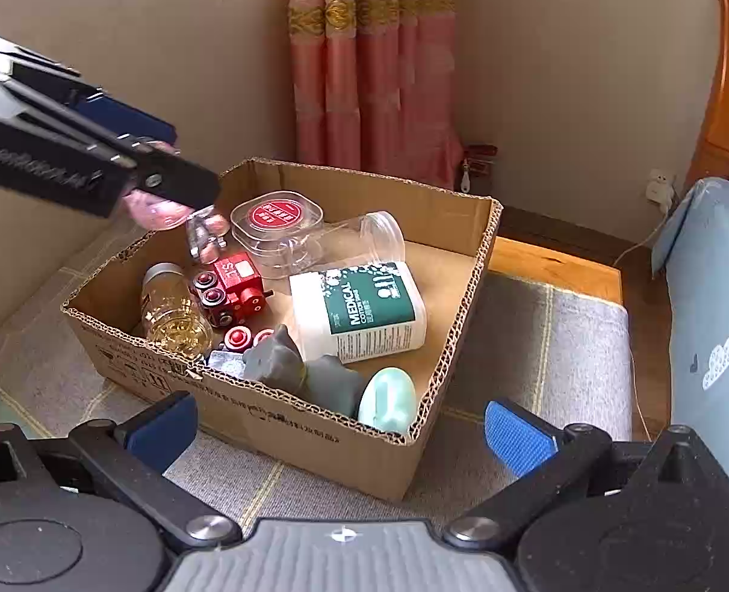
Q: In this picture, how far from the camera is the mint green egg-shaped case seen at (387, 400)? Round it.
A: 24 cm
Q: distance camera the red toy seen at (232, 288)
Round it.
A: 32 cm
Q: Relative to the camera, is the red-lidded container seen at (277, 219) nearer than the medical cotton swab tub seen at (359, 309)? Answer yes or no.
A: No
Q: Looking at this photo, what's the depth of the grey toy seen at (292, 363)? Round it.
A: 24 cm
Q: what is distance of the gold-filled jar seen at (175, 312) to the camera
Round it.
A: 29 cm
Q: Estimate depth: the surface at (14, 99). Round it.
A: 10 cm
